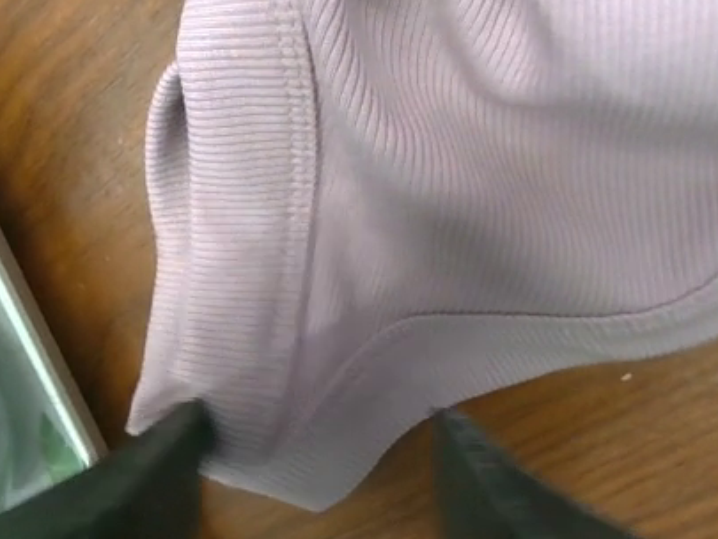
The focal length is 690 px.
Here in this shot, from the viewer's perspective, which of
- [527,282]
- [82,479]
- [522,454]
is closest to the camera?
[82,479]

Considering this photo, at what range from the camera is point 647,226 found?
4.66 inches

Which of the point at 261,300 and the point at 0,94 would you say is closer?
the point at 261,300

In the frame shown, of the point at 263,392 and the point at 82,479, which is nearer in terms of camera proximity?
the point at 82,479

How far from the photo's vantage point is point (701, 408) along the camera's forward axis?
143mm

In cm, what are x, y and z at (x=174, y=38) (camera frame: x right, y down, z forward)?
(-3.8, -4.8, 14.6)

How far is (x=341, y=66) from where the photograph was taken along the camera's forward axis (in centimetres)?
11.3

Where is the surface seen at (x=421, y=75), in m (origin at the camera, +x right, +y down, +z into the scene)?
(0.010, -0.032, 0.115)

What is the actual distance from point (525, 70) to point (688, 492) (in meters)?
0.103

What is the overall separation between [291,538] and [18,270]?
0.313ft

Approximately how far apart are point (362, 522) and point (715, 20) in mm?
133

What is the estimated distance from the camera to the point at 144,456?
0.110 m

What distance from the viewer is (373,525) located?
170mm

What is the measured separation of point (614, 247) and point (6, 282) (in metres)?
0.127

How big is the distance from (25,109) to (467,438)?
12.2 cm

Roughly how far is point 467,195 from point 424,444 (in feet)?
0.220

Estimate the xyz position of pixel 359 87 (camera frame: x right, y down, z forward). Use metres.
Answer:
(0.000, -0.029, 0.114)

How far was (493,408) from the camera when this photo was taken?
0.505 feet

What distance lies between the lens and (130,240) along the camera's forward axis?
16.2 centimetres

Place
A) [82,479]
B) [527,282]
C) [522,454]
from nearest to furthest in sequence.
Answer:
1. [82,479]
2. [527,282]
3. [522,454]

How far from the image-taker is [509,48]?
0.338 feet

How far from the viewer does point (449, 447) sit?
0.418 ft
